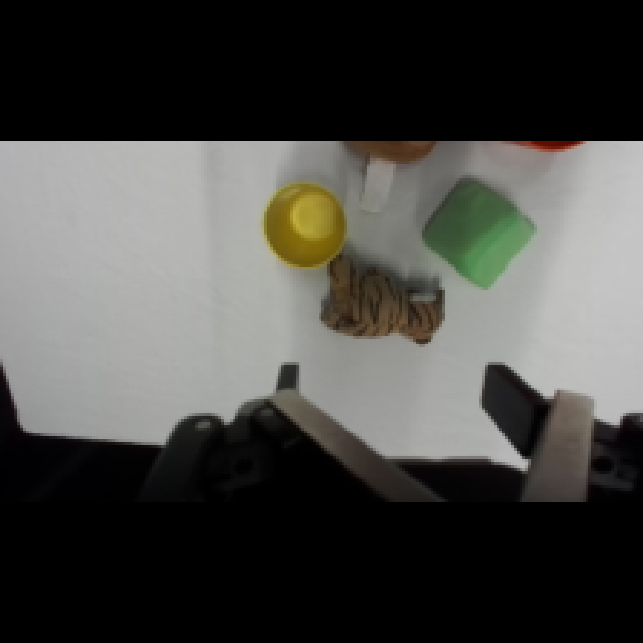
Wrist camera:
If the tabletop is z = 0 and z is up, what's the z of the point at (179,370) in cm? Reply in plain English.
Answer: The point at (179,370) is 0.0 centimeters above the tabletop.
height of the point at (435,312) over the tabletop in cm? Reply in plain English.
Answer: Relative to the tabletop, the height of the point at (435,312) is 4.7 centimeters.
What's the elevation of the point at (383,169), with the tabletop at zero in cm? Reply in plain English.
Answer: Relative to the tabletop, the height of the point at (383,169) is 3.5 centimeters.
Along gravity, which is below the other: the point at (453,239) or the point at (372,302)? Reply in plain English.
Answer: The one that's lower is the point at (453,239).
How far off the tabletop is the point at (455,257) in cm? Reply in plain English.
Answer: Measured up from the tabletop, the point at (455,257) is at 4.1 centimeters.
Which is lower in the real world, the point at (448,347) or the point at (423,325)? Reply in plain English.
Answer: The one that's lower is the point at (448,347).
